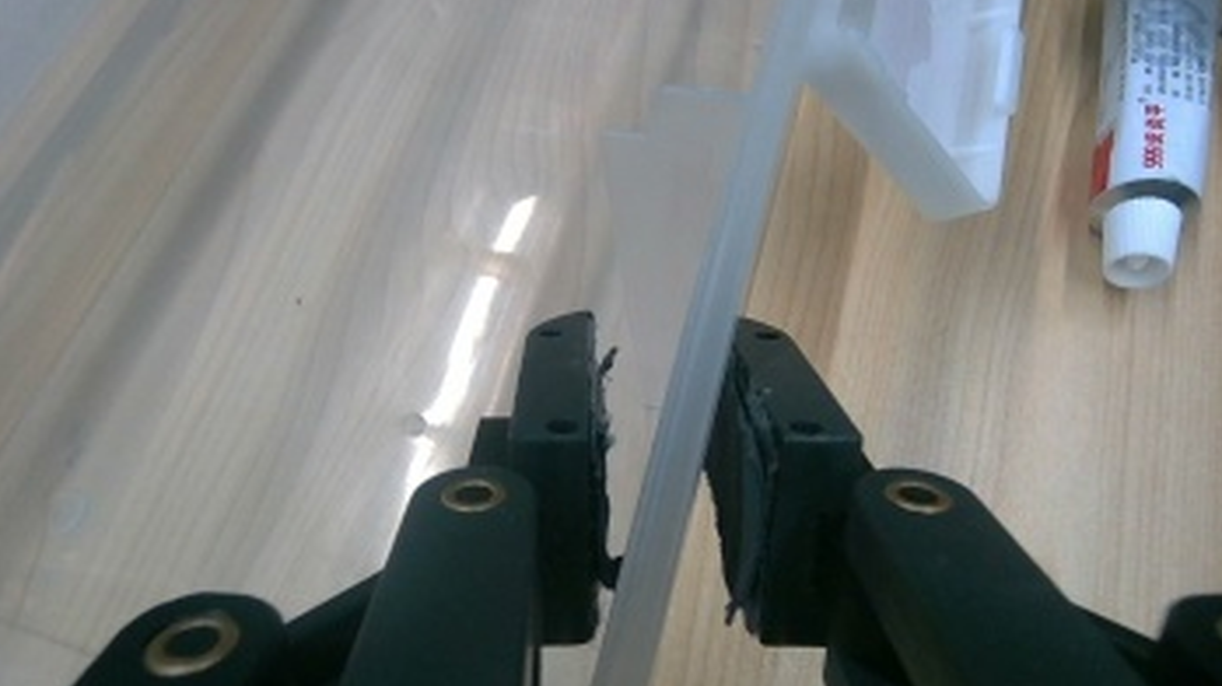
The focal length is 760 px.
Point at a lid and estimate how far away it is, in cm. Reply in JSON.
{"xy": [1143, 222], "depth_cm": 16.9}
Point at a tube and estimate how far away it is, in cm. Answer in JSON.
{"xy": [1157, 82], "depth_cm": 18.3}
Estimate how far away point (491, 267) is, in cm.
20.3
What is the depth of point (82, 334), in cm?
20.8
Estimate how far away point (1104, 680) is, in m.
0.054
